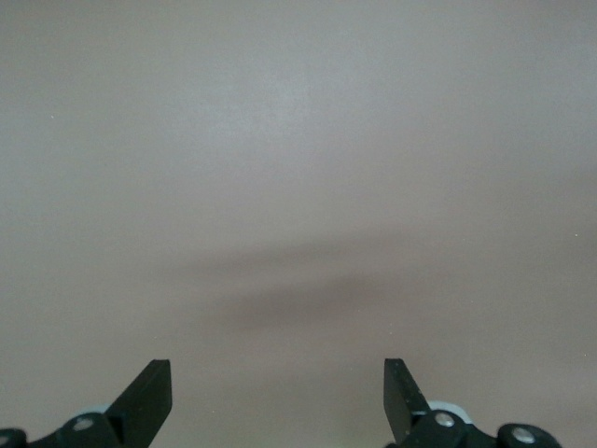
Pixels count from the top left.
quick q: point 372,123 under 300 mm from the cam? no
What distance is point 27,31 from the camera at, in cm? 49.4 cm
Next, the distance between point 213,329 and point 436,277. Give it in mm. 374 mm
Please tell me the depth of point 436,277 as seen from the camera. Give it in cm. 58.9 cm
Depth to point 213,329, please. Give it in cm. 59.1 cm
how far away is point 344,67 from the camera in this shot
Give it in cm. 52.0 cm
